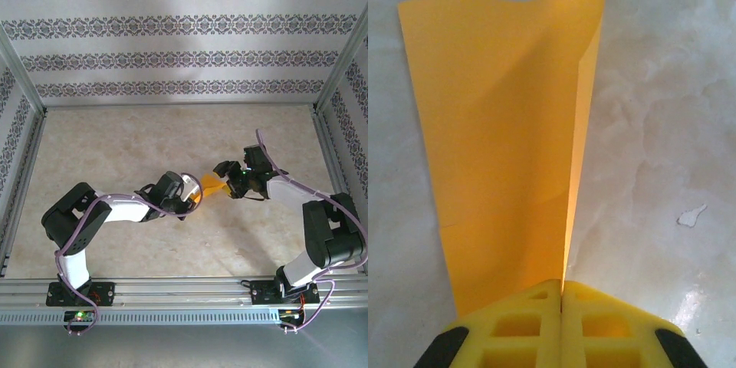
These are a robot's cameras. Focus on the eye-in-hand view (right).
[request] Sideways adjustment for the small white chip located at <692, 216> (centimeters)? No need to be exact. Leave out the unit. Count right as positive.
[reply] +6
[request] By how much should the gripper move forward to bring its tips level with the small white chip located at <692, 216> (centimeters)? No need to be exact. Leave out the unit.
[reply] 4
